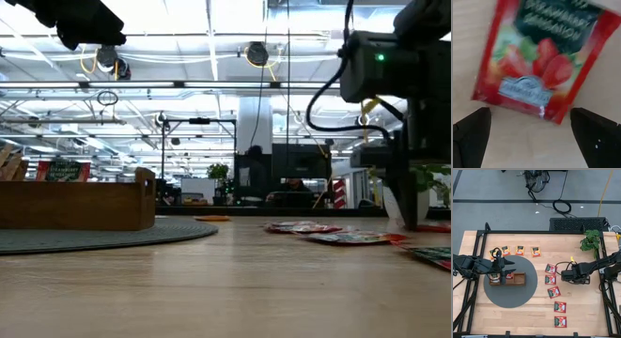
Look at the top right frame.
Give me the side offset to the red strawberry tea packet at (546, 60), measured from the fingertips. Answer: Right 0.8 centimetres
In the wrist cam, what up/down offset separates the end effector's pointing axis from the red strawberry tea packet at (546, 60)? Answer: Up 3.6 centimetres
